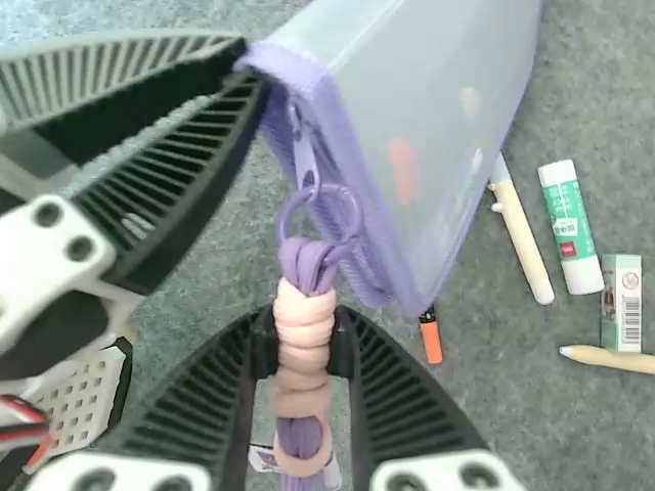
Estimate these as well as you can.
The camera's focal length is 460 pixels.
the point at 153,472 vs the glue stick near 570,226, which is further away The glue stick near 570,226 is further.
